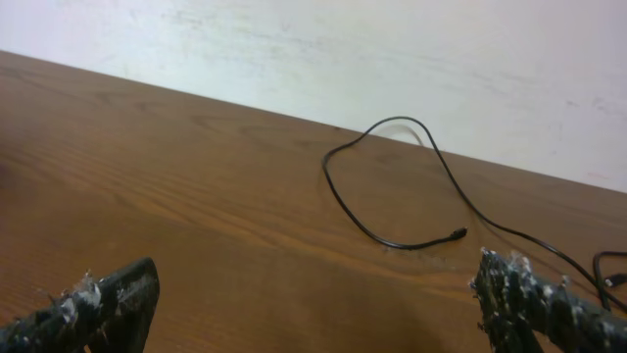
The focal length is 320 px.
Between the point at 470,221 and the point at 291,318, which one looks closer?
the point at 291,318

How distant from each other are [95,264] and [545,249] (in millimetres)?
489

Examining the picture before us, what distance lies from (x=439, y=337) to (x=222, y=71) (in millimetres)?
569

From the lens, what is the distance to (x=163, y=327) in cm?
24.3

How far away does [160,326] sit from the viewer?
244 millimetres

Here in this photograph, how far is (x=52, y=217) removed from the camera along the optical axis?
1.056 ft

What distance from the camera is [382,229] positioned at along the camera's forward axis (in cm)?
37.5

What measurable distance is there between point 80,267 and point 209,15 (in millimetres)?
477

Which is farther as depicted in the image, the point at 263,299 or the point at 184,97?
the point at 184,97

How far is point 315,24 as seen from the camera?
1.774 ft

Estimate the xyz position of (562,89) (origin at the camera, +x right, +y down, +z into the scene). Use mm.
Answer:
(402, -136, 501)

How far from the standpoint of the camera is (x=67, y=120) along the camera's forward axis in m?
0.494

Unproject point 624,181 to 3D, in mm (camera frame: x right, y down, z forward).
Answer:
(543, 12, 546)

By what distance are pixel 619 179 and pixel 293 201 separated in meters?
0.577

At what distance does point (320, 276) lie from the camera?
30.6 cm

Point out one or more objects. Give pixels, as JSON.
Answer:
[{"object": "black cable", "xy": [407, 246]}]

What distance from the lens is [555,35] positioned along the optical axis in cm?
47.0

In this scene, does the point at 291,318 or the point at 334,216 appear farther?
the point at 334,216
